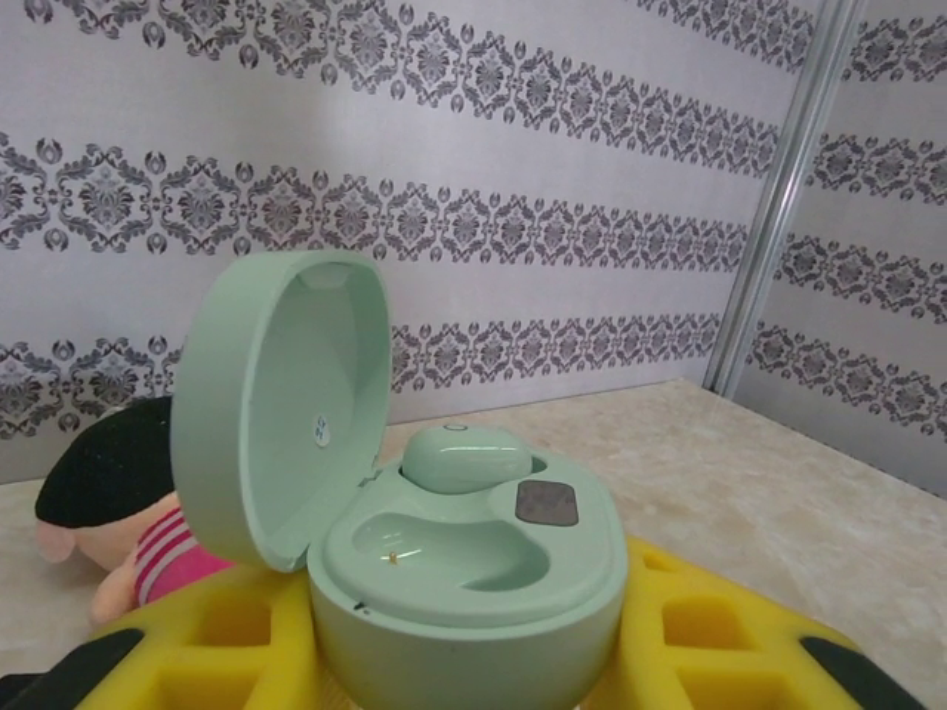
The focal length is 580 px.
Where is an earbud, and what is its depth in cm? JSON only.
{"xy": [452, 459], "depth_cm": 9.0}
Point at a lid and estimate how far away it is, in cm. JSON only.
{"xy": [284, 370], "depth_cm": 8.2}
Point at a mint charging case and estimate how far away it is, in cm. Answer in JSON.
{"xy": [468, 599], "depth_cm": 5.8}
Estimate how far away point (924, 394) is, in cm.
71.3
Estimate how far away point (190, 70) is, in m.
0.387
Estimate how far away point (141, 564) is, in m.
0.297
